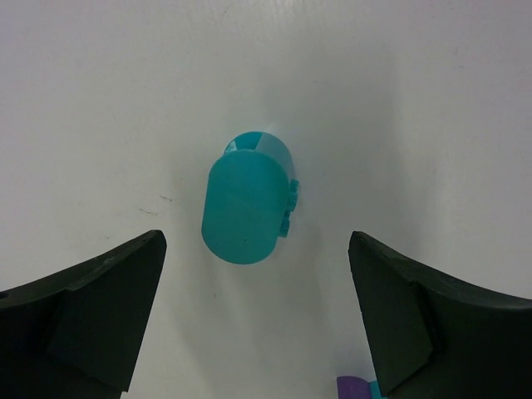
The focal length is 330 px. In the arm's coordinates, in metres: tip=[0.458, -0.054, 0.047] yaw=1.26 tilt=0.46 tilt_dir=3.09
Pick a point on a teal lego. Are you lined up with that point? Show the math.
Teal lego: pixel (247, 204)
Where the gripper would land: (257, 232)
Gap right in the image: about -0.004 m
Gap up in the image: about 0.015 m
Image right, in the arm's axes = (cos(yaw), sin(yaw)) = (cos(1.26), sin(1.26)) = (0.306, 0.952)
Image up, in the arm's axes = (-sin(yaw), cos(yaw)) = (-0.952, 0.306)
Move = gap right * image right + gap up * image up = -0.004 * (0.306, 0.952) + 0.015 * (-0.952, 0.306) = (-0.016, 0.001) m
Goal = tip + move = (0.458, -0.054) + (-0.016, 0.001) = (0.442, -0.053) m
Distance to move = sqrt((-0.016)^2 + 0.001^2) = 0.016 m
Lined up (within 0.02 m)? 0.016 < 0.02, so yes
